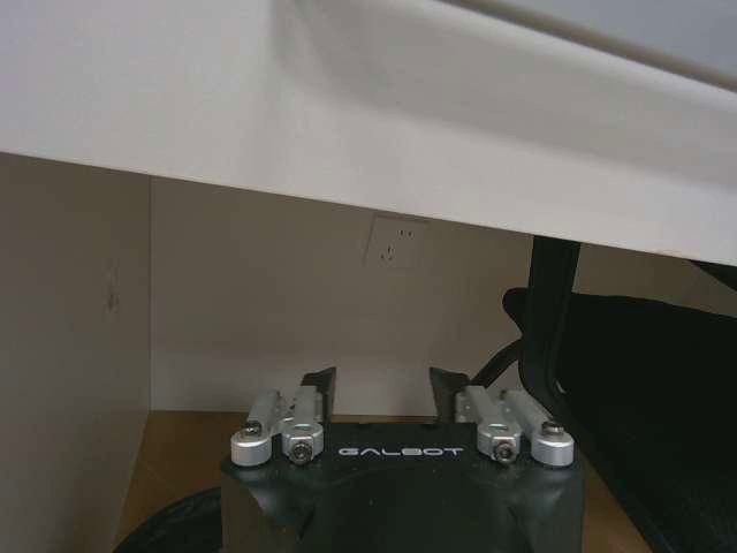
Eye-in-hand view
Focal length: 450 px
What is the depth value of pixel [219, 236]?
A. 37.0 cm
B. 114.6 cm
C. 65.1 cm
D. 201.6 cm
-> C.
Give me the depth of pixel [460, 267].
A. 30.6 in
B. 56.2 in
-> A.
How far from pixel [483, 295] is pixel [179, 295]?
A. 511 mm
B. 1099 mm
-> A.
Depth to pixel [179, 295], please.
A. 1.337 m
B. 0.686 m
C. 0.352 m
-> B.
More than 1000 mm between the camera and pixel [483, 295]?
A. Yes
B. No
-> B.
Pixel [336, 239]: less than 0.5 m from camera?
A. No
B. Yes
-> A.
